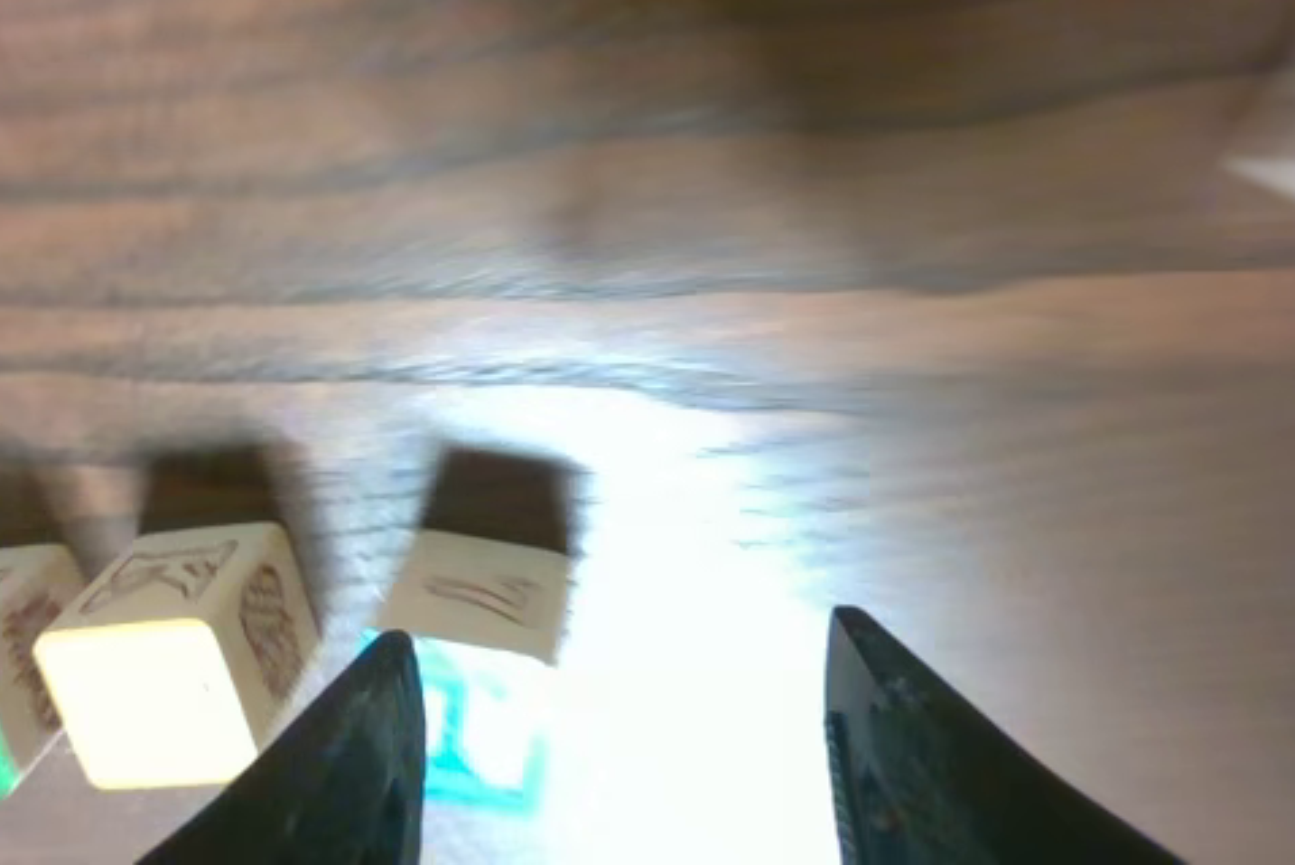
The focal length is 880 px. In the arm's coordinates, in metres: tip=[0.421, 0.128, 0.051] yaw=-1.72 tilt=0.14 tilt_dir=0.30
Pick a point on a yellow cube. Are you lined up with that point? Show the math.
Yellow cube: pixel (172, 657)
Going straight down, the gripper lands at: (622, 469)
Offset right in the picture ≈ -0.068 m
Offset up in the picture ≈ -0.022 m
Picture right, in the arm's axes = (cos(yaw), sin(yaw)) = (cos(-1.72), sin(-1.72)) = (-0.149, -0.989)
Picture up, in the arm's axes = (-sin(yaw), cos(yaw)) = (0.989, -0.149)
Move = offset right × picture right + offset up × picture up = -0.068 × (-0.149, -0.989) + (-0.022) × (0.989, -0.149) = (-0.012, 0.071) m
Goal = tip + move = (0.421, 0.128) + (-0.012, 0.071) = (0.409, 0.199) m
Length of the move = √((-0.012)² + 0.071²) = 0.072 m
Lined up (within 0.02 m)? 0.072 ≥ 0.02, so no
